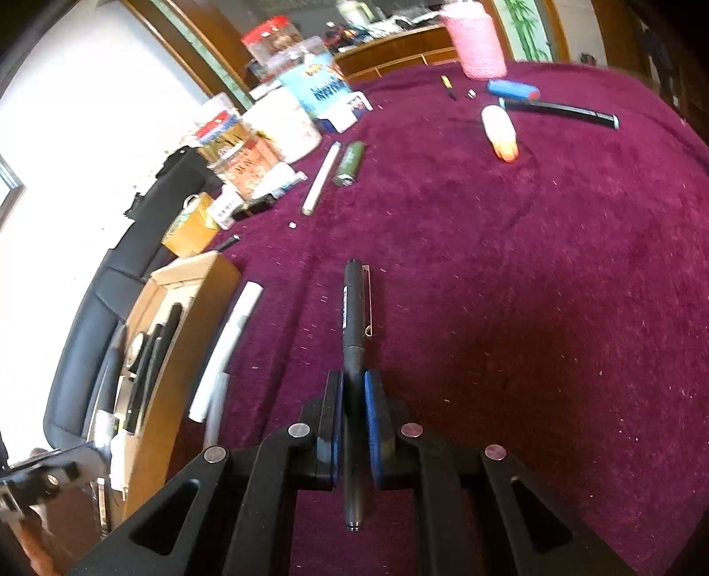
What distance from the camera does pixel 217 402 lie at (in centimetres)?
17.6

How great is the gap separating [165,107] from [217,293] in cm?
177.8

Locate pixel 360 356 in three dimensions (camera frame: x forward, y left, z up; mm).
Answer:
(128, -5, -24)

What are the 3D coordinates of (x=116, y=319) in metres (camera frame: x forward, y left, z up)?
(0.846, 1.003, -0.059)

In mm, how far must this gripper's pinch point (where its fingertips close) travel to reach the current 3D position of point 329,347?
37

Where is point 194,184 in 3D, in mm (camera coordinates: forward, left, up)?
(1123, 797, 617)

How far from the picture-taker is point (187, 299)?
0.289 metres

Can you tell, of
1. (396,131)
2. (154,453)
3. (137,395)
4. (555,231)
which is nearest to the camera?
(555,231)

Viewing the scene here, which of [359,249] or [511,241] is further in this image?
[359,249]

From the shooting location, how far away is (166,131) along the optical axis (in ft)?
3.610

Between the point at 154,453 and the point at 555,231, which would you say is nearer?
the point at 555,231

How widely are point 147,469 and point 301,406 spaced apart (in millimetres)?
154

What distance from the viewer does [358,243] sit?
19.7 centimetres

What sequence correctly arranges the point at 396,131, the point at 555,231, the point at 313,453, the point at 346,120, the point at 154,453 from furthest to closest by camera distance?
the point at 346,120 > the point at 396,131 > the point at 154,453 > the point at 555,231 > the point at 313,453

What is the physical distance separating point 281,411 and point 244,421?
3.2cm

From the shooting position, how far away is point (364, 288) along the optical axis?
0.536ft

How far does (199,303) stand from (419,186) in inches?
8.25

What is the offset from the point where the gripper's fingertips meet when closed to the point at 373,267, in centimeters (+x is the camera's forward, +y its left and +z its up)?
(5.0, -1.4, 6.2)

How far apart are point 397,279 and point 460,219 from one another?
6.2 centimetres

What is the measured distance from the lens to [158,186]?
3.339ft

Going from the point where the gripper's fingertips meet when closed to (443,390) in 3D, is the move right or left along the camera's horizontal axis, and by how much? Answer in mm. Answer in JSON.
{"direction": "right", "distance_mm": 43}

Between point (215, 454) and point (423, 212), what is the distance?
0.619 ft

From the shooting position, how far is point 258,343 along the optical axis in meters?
0.193

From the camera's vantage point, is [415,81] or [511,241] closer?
[511,241]

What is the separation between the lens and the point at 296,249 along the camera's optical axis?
0.762ft

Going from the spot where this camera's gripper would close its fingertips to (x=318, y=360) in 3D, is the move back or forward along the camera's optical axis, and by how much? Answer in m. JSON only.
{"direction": "forward", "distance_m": 0.031}

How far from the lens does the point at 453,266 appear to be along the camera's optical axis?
0.151 meters
